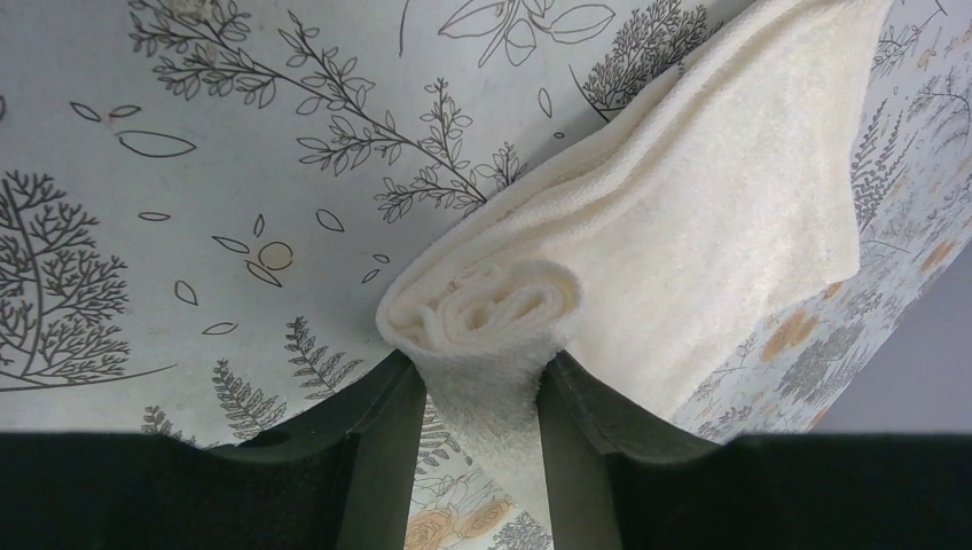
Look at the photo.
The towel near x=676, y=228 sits 81 mm from the gripper's fingertips.
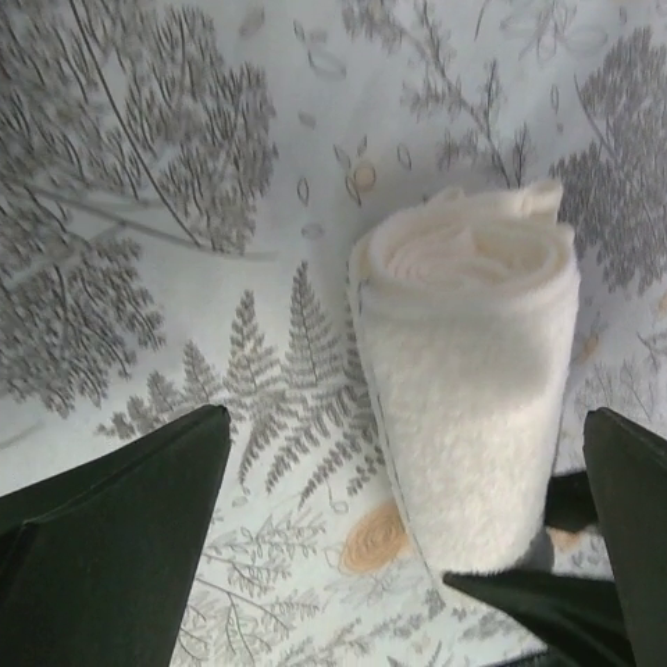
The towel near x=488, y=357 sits 28 mm from the gripper's fingertips.
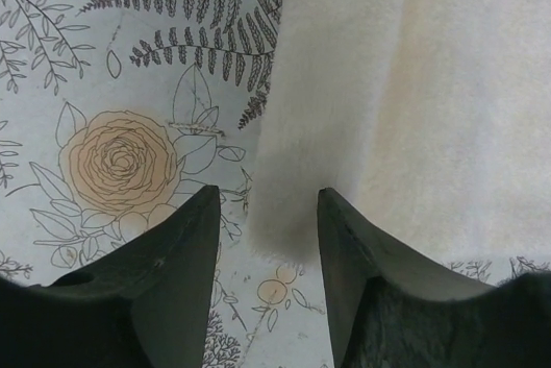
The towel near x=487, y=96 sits 94 mm from the gripper's fingertips.
